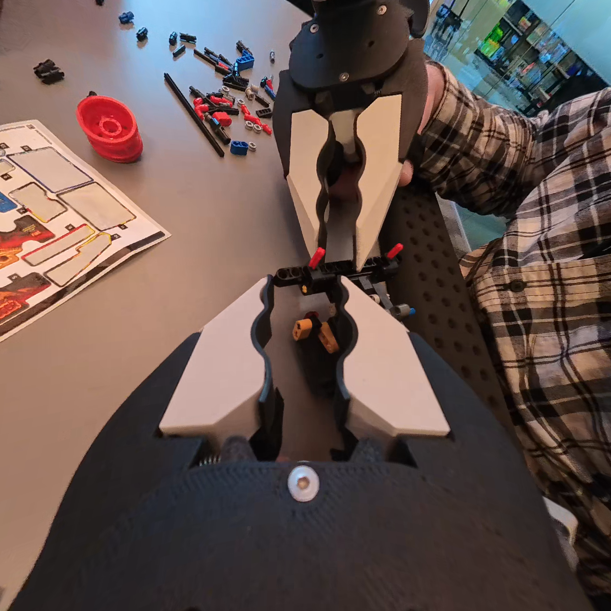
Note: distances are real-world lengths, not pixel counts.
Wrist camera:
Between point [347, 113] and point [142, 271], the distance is 16.6 centimeters.
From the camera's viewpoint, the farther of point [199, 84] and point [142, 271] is point [199, 84].
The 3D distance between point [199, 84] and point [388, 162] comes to 22.3 centimeters.
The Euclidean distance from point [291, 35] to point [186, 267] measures 44.7 centimeters.
